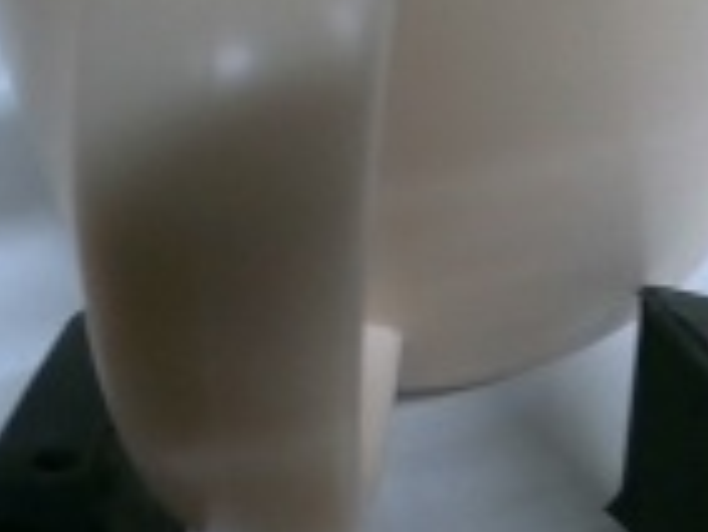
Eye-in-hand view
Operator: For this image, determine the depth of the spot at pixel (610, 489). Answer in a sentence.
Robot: Its depth is about 107 millimeters.
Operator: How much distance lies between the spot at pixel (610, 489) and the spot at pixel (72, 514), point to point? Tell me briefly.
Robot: Just about 59 millimeters.
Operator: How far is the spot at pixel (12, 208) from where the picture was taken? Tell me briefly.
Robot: Somewhere near 133 millimeters.
